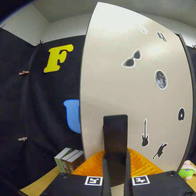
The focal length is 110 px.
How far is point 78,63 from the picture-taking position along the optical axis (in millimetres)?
759

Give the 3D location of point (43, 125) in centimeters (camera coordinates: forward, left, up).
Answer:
(77.8, 47.2, -25.0)

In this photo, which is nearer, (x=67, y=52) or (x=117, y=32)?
(x=117, y=32)

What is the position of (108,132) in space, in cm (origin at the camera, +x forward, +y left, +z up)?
(10.7, -1.0, -4.2)

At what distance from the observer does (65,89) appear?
767 millimetres

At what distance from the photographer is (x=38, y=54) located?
856 millimetres

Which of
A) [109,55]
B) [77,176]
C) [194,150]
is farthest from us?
[194,150]

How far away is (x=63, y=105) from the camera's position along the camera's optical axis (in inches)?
30.13

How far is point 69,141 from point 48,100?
402 mm

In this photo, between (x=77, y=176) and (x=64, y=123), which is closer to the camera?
(x=77, y=176)

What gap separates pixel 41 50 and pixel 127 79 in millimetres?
1101

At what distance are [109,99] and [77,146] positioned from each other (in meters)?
0.741

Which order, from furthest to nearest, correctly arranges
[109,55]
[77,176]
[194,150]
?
[194,150]
[109,55]
[77,176]

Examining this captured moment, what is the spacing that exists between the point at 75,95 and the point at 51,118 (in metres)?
0.285

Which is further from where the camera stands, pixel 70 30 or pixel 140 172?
pixel 70 30

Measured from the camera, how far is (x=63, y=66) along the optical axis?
30.91 inches

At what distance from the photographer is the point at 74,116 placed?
721 mm

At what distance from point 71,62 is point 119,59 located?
72.0cm

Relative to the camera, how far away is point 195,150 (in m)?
0.584

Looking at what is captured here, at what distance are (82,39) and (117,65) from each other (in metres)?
0.841

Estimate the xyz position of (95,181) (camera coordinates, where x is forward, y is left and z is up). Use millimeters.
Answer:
(59, 7, -75)

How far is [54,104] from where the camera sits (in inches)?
30.73
